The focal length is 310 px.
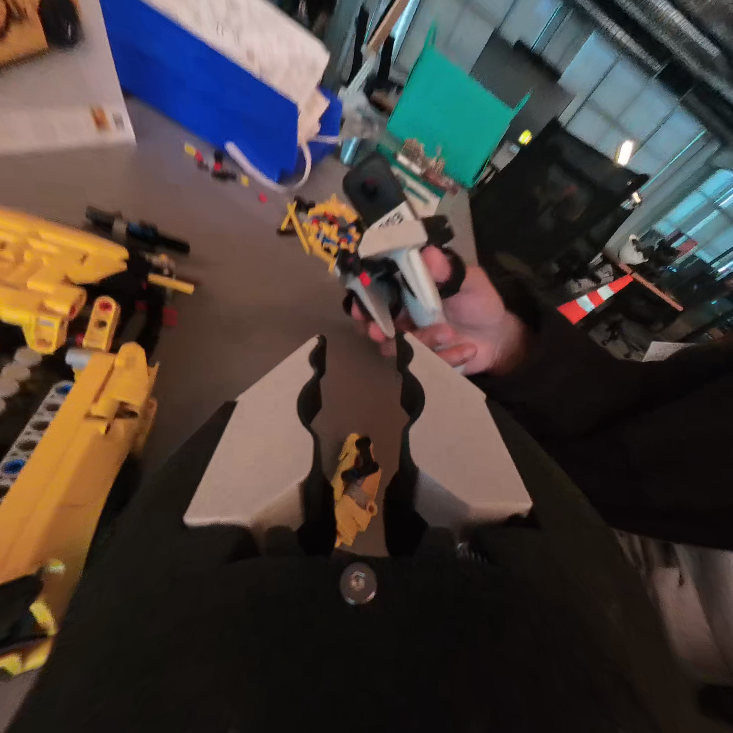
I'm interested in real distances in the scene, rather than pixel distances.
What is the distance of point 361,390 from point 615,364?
0.25m

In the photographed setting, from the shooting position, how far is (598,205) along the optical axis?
39.50 inches

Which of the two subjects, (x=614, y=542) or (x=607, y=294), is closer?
(x=614, y=542)

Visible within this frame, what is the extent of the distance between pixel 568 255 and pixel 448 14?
455.9 cm

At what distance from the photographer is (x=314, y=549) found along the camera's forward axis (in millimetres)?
174

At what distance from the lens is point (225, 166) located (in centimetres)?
40.2

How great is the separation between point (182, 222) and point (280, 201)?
0.507 feet

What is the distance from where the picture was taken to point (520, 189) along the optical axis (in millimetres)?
1158

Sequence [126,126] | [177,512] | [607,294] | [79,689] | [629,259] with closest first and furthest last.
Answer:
[79,689] → [177,512] → [126,126] → [607,294] → [629,259]

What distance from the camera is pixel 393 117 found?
3.826 ft

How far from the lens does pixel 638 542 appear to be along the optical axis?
0.31 meters

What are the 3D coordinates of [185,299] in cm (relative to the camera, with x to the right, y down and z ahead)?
(-13.9, -5.1, 23.9)

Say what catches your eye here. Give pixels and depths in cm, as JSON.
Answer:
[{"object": "blue bag", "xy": [202, 86], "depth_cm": 37.9}, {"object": "grey table", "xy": [251, 316], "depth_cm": 26.1}]

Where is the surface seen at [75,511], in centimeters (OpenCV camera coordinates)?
(-9.5, 4.7, 10.1)

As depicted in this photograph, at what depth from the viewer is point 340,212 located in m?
0.45

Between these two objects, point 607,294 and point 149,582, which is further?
point 607,294

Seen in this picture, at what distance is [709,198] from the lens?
189.94 inches

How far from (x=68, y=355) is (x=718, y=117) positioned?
296.29 inches
